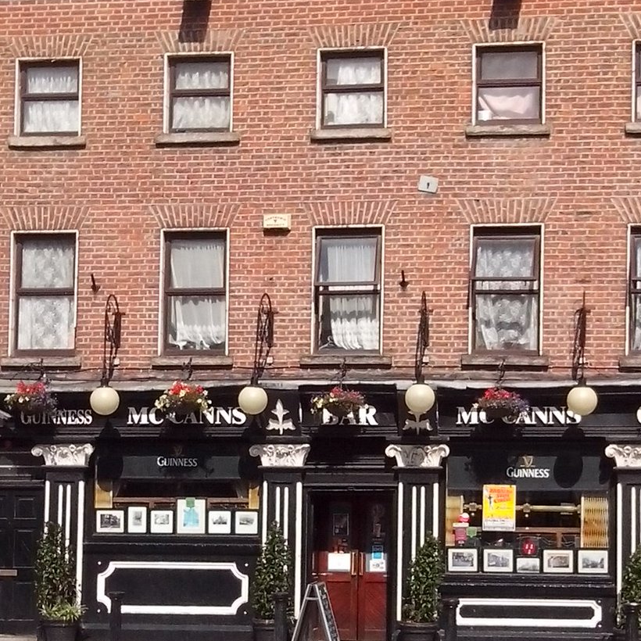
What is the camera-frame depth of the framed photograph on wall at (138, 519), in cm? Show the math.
Edge pixels: (137, 506), (137, 533)
True size across the view ≈ 37.8 cm
Size in the image = 533 − 506 = 27 px
Focal length ≈ 1480 px
Distance = focal length × true size / size in the image = 1480 × 37.8 / 27 = 2072.0 cm
